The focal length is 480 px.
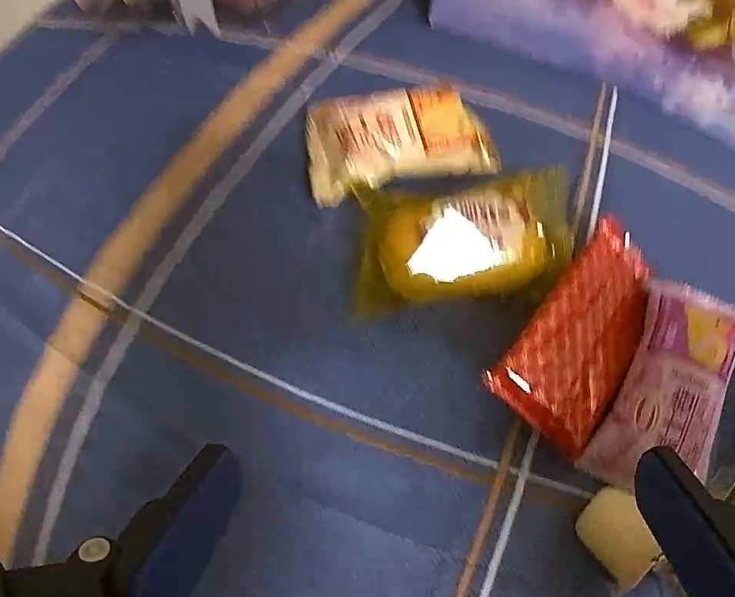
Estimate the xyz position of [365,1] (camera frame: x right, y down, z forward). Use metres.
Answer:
(-0.010, -0.259, 0.356)

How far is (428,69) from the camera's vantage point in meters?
0.31

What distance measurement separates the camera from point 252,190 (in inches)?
10.20

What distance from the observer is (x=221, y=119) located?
28.8 cm

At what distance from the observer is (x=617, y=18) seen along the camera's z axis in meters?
0.26

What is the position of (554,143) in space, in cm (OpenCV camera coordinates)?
(11.7, -10.2, 27.6)

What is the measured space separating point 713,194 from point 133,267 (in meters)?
0.37

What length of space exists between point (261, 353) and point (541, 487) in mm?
141

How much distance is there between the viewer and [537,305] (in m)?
0.22

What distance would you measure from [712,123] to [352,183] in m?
0.29

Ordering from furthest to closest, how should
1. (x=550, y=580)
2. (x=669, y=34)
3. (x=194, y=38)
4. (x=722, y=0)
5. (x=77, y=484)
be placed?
(x=194, y=38) → (x=669, y=34) → (x=722, y=0) → (x=77, y=484) → (x=550, y=580)

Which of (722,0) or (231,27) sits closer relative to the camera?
(722,0)

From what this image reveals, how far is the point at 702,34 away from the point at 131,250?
40.3 cm

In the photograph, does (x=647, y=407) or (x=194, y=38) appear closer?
(x=647, y=407)

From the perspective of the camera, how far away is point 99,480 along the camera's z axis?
0.619 feet

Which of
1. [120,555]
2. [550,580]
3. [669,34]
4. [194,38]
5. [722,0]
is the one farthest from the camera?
[194,38]

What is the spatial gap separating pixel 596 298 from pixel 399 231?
0.10 m

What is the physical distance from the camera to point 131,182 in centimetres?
26.6

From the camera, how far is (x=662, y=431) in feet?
0.54

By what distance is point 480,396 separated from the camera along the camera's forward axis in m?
0.20

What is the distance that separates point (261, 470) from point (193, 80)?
276 mm

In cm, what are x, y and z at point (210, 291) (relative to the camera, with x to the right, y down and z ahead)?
(-8.0, -0.4, 23.1)

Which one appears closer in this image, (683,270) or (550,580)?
(550,580)
